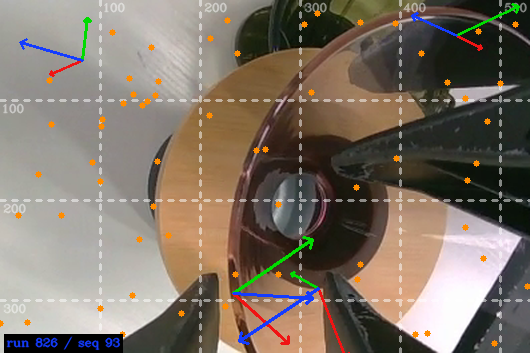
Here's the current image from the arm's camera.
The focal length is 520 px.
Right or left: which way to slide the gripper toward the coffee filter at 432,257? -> right
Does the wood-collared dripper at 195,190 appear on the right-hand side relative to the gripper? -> no
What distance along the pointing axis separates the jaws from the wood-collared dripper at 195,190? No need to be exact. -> ~4cm
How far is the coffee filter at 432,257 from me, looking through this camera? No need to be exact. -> ~21cm
